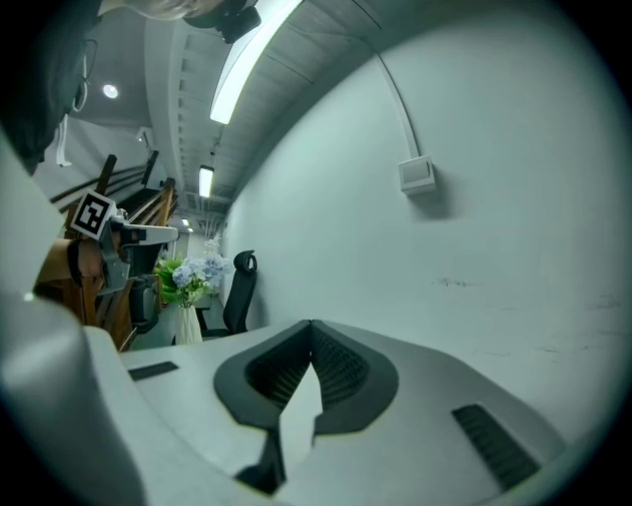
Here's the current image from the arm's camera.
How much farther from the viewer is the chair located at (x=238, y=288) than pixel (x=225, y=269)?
roughly 75.0 centimeters
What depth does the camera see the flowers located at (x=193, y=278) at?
roughly 27.4 centimeters
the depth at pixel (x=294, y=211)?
roughly 81.5 centimeters
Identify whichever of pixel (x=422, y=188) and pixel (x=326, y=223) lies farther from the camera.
pixel (x=326, y=223)
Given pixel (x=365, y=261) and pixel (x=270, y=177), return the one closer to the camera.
pixel (x=365, y=261)
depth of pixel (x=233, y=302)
roughly 109.9 centimeters
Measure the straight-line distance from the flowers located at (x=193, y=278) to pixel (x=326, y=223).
roughly 48.6 centimeters
